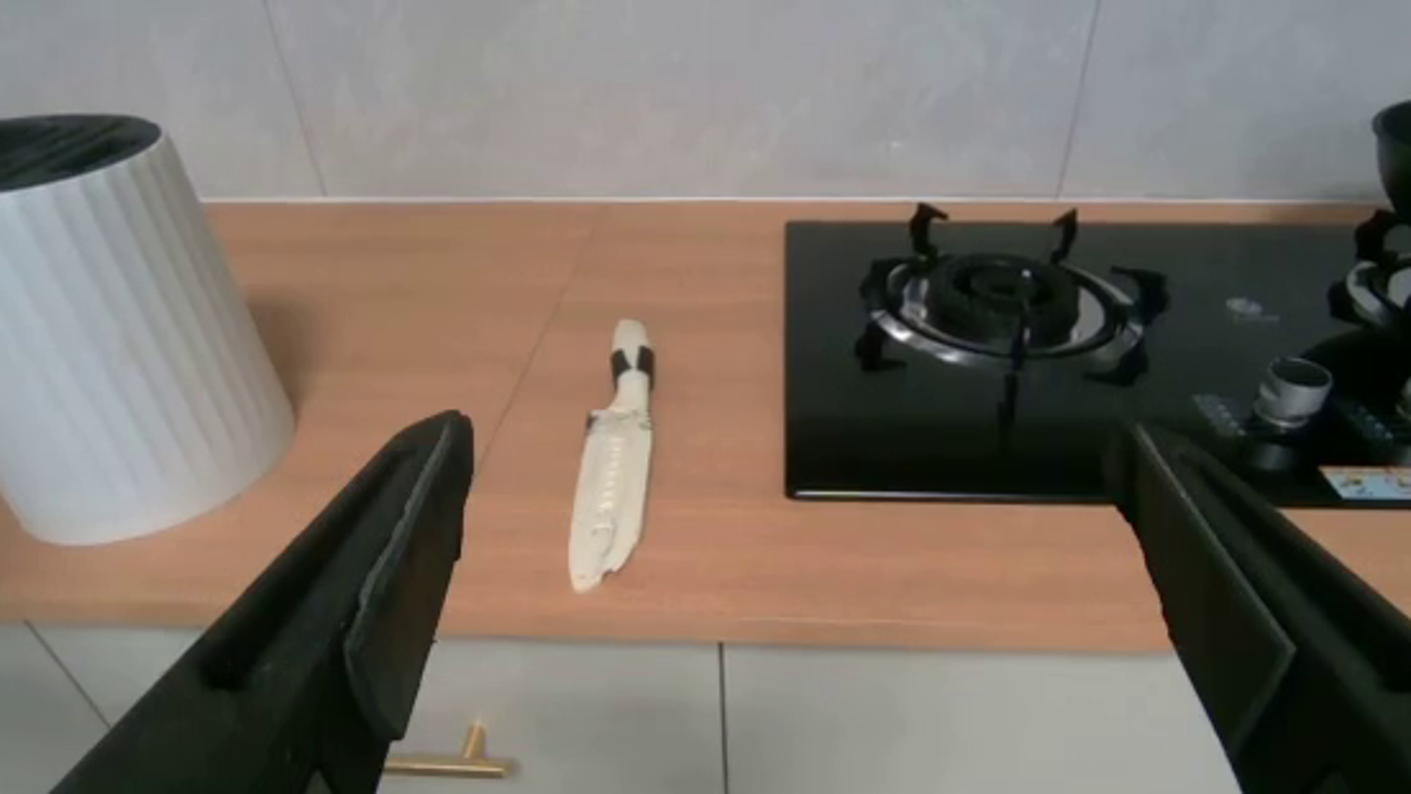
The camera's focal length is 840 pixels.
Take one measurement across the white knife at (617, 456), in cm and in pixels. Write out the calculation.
Actual size ≈ 4.2 cm
Edges: (584, 452), (650, 461)
Apparent size = √((650 - 584)² + (461 - 452)²) = 67 px
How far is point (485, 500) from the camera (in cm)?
49.0
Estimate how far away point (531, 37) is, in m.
0.828
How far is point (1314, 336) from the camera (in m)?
0.629
